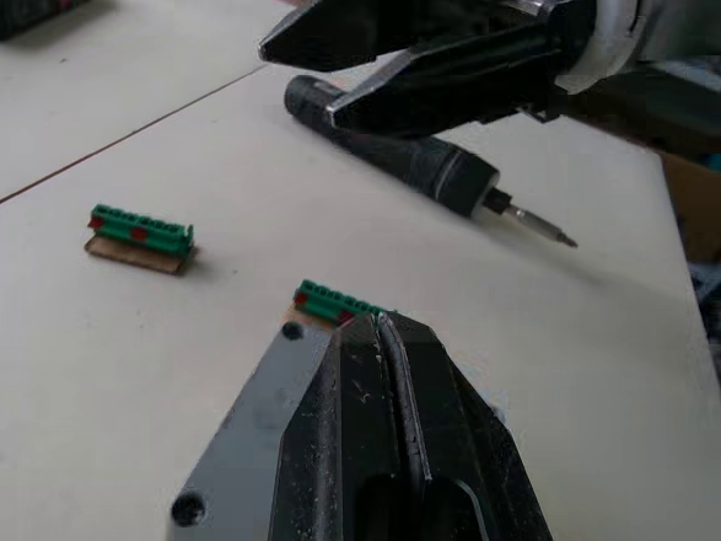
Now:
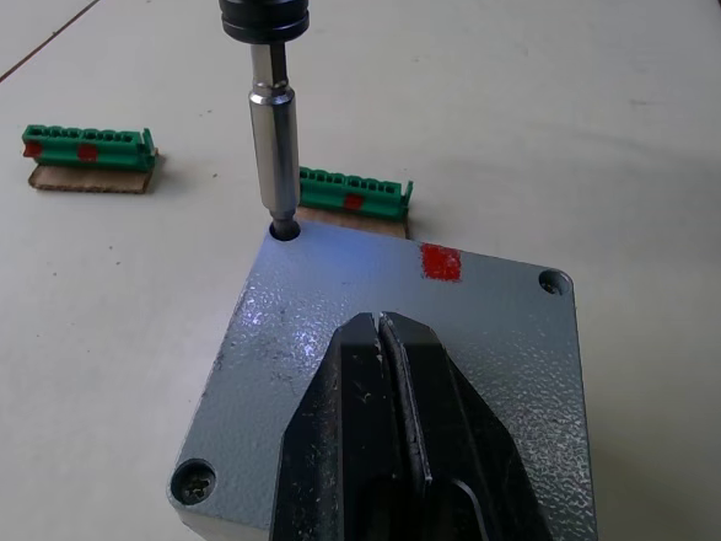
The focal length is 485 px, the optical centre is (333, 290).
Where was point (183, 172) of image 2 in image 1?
[210, 264]
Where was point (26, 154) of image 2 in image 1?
[90, 225]
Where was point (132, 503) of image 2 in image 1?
[114, 535]
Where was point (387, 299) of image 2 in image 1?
hidden
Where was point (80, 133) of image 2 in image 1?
[137, 218]
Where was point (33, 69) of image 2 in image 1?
[107, 156]
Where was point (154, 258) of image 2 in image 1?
[173, 331]
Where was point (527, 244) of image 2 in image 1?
[484, 378]
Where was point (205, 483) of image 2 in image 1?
[196, 515]
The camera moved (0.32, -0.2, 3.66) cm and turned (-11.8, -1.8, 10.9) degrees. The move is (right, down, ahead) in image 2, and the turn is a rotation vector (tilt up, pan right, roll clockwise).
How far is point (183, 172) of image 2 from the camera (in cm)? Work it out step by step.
In image 1: (210, 264)
Lens distortion: small
With the camera's turn undone = (210, 264) rotated by (11.8, 1.8, -10.9) degrees = (211, 186)
Shift in x = 211 - 183 = 28 px
Pixels from centre = 211 - 333 = -122 px
Depth = (focal length * move right - pixels from centre * move ahead) / shift = (485 * 0.32 - (-122) * 3.66) / 28 = (155.2 - (-446.52)) / 28 = 601.72 / 28 = 21.5 cm
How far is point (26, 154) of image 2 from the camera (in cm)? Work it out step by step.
In image 1: (90, 225)
Lens distortion: small
With the camera's turn undone = (90, 225) rotated by (11.8, 1.8, -10.9) degrees = (82, 170)
Shift in x = 82 - 26 = 56 px
Pixels from centre = 82 - 333 = -251 px
Depth = (focal length * move right - pixels from centre * move ahead) / shift = (485 * 0.32 - (-251) * 3.66) / 56 = (155.2 - (-918.66)) / 56 = 1073.86 / 56 = 19.2 cm
